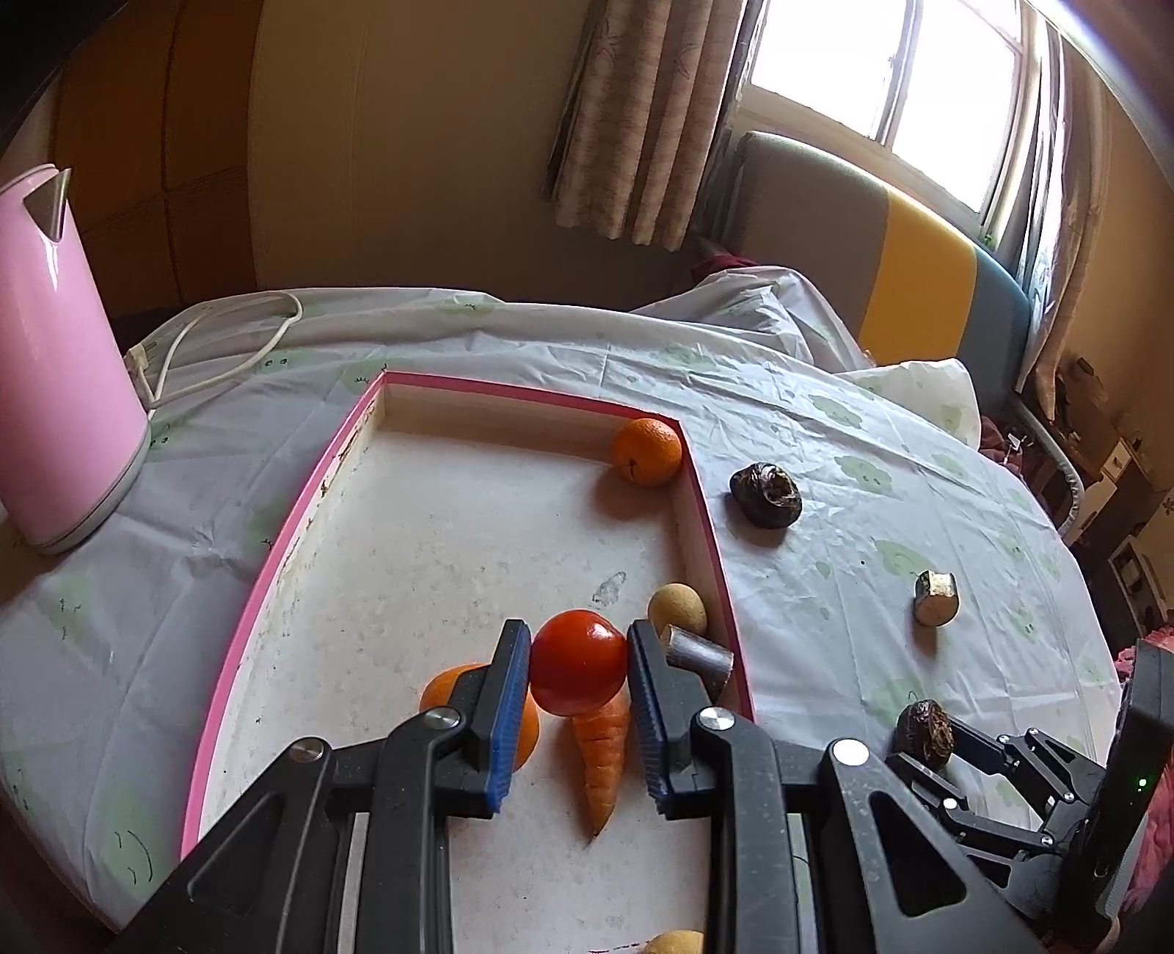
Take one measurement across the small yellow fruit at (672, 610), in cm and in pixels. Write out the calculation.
Actual size: about 2.5 cm
Endpoints: (647, 613), (704, 607)
Apparent size = sqrt((704 - 647)^2 + (613 - 607)^2) = 57 px
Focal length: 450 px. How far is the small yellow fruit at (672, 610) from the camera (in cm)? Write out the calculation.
Distance = focal length * actual size / apparent size = 450 * 2.5 / 57 = 19.7 cm
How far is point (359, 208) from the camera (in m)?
0.995
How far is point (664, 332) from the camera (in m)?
0.398
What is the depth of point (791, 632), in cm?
21.4
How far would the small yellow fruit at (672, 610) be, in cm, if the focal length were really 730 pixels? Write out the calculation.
Distance = focal length * actual size / apparent size = 730 * 2.5 / 57 = 32.0 cm
